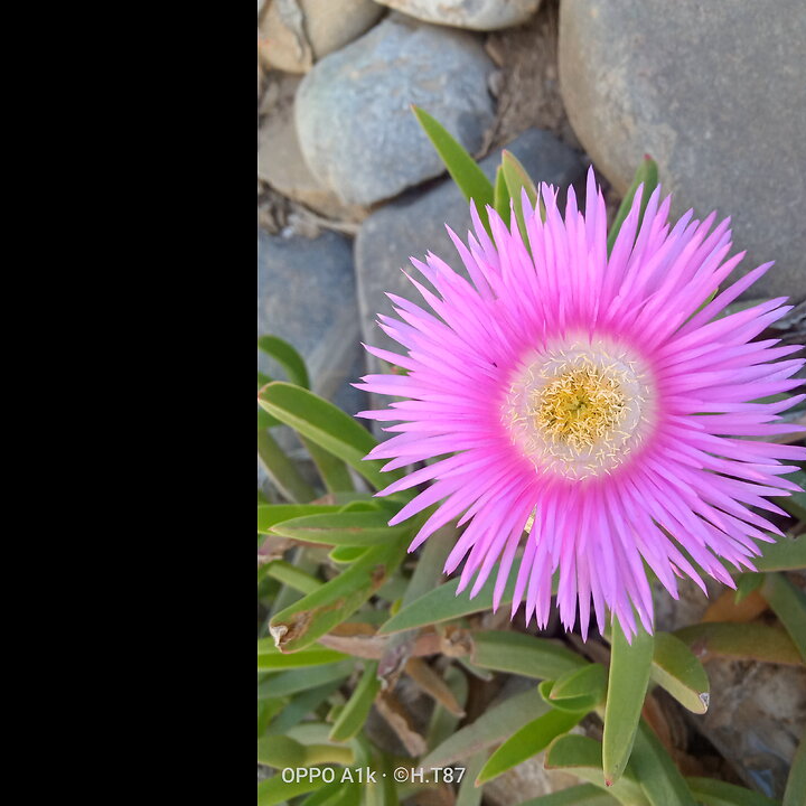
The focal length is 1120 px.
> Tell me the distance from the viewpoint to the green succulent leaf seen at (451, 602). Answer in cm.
21.4 cm.
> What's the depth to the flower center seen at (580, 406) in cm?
20.0 cm.
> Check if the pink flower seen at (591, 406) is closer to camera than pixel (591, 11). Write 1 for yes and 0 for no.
1
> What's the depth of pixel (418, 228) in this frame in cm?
28.4 cm.
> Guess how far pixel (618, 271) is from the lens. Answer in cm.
18.6 cm.
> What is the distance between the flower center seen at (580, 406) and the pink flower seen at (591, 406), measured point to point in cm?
0.2 cm.
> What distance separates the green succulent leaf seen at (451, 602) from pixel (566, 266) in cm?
7.1 cm.
